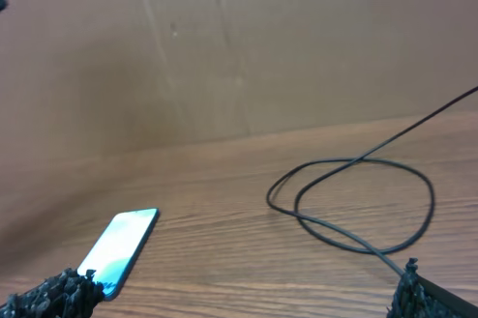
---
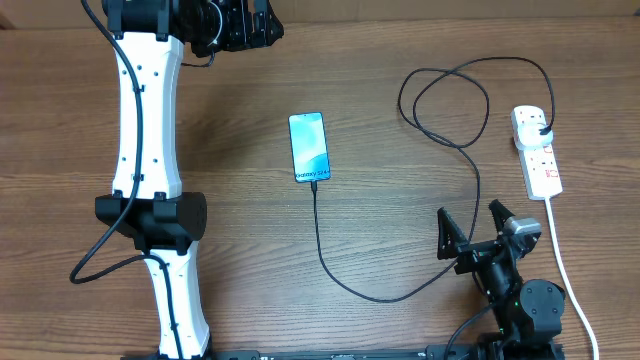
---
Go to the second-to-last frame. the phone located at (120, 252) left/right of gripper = left
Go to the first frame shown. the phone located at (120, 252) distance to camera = 0.404 m
